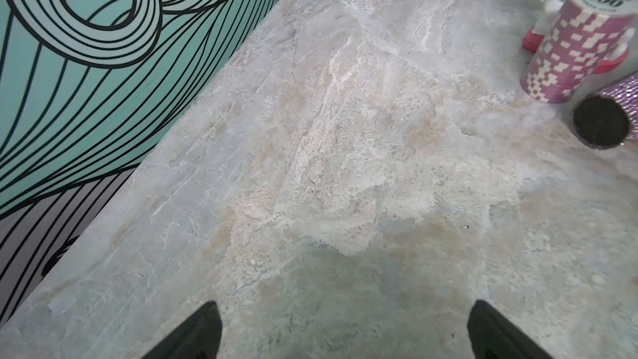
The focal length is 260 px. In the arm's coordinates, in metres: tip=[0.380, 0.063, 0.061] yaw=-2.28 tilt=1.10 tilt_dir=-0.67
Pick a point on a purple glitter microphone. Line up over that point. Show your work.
Purple glitter microphone: at (631, 108)
Spot straight below the gripper: (353, 325)
Offset right in the image ≈ 0.181 m
Offset up in the image ≈ 0.105 m
Image right, in the arm's axes = (cos(yaw), sin(yaw)) = (cos(-2.28), sin(-2.28)) = (-0.651, -0.759)
Image up, in the arm's axes = (-sin(yaw), cos(yaw)) = (0.759, -0.651)
Move = offset right × image right + offset up × image up = 0.181 × (-0.651, -0.759) + 0.105 × (0.759, -0.651) = (-0.038, -0.206) m
Target = tip + move = (0.380, 0.063) + (-0.038, -0.206) = (0.342, -0.143) m
Length of the move = √((-0.038)² + (-0.206)²) = 0.209 m
Lined up before moving (within 0.02 m)? 0.209 ≥ 0.02, so no
